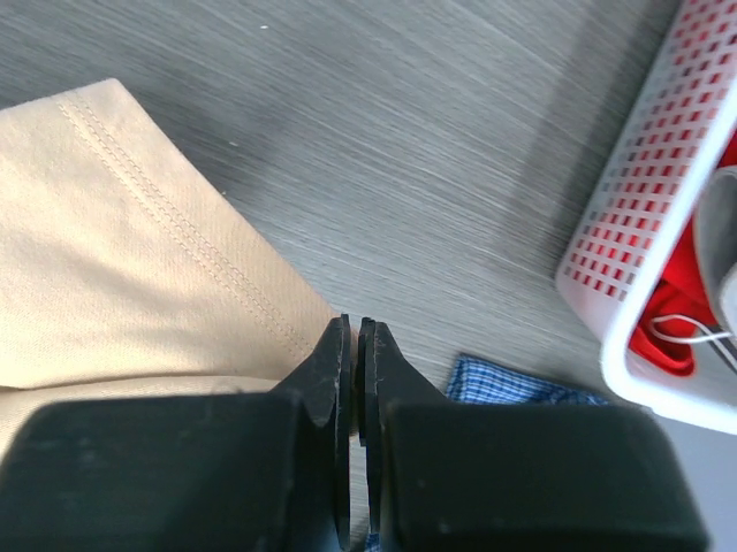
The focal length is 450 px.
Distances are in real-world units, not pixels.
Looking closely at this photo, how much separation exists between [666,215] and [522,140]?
0.11 metres

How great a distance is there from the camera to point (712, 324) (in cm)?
32.8

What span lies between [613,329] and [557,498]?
0.24m

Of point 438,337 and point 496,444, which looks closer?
point 496,444

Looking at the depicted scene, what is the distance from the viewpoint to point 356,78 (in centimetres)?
26.3

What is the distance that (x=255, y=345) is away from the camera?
16.4 cm

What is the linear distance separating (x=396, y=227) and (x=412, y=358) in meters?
0.10

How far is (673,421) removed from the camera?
0.44 meters

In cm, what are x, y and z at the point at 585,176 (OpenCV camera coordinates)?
(15.7, -7.2, 32.6)

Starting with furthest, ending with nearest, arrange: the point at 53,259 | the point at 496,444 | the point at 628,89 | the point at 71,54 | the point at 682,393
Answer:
the point at 628,89
the point at 682,393
the point at 71,54
the point at 53,259
the point at 496,444

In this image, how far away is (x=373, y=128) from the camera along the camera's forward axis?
27.4 cm

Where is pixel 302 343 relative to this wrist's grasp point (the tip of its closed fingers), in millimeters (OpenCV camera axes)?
(-22, 7, 18)

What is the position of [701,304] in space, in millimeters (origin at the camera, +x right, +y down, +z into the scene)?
(218, 19, 293)

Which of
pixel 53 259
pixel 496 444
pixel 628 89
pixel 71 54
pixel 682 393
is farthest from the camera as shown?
pixel 628 89

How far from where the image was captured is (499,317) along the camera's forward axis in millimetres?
342

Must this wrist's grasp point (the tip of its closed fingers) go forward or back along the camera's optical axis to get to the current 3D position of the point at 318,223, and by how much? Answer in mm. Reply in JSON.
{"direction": "forward", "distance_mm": 133}

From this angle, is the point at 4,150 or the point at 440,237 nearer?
the point at 4,150

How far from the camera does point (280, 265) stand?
0.17 meters

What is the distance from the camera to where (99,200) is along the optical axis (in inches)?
6.35

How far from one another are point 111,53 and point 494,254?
0.26m

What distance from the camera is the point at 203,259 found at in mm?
167

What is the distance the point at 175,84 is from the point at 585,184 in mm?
279

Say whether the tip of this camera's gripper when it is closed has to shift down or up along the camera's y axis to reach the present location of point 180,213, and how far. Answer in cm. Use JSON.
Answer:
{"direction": "up", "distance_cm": 4.1}

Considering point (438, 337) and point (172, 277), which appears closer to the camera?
point (172, 277)

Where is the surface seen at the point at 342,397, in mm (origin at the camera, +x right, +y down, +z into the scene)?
(-5, 22, 81)

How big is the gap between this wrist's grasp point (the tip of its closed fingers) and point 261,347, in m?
0.04

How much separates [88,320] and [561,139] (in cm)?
30.0
